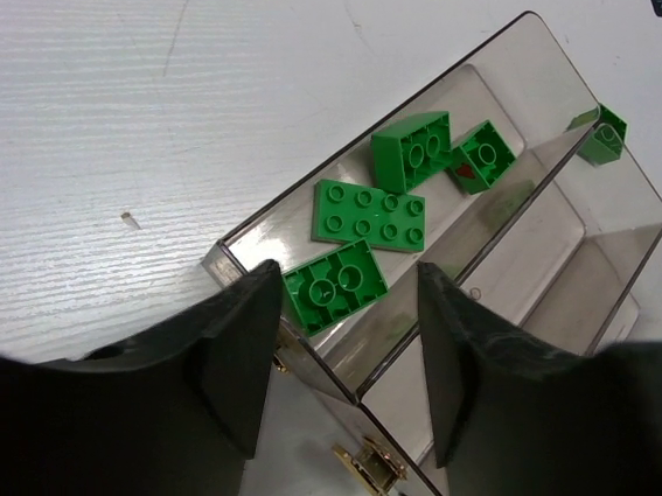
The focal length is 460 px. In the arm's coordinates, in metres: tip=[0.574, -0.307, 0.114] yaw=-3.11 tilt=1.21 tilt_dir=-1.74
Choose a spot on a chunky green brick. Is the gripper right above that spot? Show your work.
Chunky green brick: at (352, 212)
Going straight down, the gripper lands at: (272, 298)
Offset right in the picture ≈ 0.036 m
Offset up in the picture ≈ 0.045 m
Picture right, in the arm's axes = (cos(yaw), sin(yaw)) = (cos(-3.11), sin(-3.11)) = (-1.000, -0.032)
Picture up, in the arm's axes = (-sin(yaw), cos(yaw)) = (0.032, -1.000)
Move = offset right × picture right + offset up × picture up = 0.036 × (-1.000, -0.032) + 0.045 × (0.032, -1.000) = (-0.035, -0.046) m
Goal = tip + move = (0.574, -0.307) + (-0.035, -0.046) = (0.539, -0.353) m
Distance to move = √((-0.035)² + (-0.046)²) = 0.058 m
Lined up (within 0.02 m)? 0.058 ≥ 0.02, so no
